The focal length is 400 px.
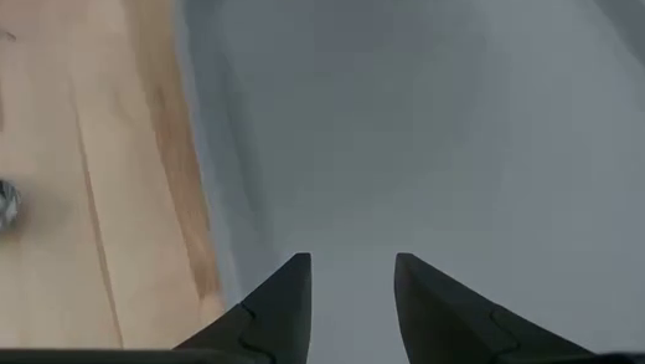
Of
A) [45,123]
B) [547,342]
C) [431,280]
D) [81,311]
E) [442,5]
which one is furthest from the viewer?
[442,5]

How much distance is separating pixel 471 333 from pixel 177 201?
0.688 ft

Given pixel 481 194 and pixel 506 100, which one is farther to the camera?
pixel 506 100

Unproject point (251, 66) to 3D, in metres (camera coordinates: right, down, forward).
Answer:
(-0.050, -0.081, 0.286)

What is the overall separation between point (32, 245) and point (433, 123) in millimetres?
259

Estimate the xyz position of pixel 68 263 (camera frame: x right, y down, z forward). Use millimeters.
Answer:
(-142, 46, 220)

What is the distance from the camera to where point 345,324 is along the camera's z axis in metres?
0.222

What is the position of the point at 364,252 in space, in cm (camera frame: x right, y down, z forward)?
(2.5, 4.2, 24.0)

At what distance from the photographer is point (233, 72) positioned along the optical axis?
0.282 metres

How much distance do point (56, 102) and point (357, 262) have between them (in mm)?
220

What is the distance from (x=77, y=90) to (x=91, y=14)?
0.219ft

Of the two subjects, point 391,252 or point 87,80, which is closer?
point 391,252

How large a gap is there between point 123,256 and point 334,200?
5.01 inches

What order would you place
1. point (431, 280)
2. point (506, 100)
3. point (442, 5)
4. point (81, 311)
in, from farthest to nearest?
point (442, 5), point (506, 100), point (81, 311), point (431, 280)

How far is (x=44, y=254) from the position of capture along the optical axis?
0.725ft

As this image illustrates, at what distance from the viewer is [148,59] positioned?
0.281 metres

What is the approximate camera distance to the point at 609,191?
10.76 inches

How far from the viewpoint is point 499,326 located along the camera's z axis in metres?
0.066

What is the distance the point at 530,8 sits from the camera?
335mm

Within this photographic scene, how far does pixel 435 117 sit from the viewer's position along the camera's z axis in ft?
0.931

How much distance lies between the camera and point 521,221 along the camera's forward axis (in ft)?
0.847

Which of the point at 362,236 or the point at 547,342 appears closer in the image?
the point at 547,342

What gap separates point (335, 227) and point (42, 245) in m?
0.168
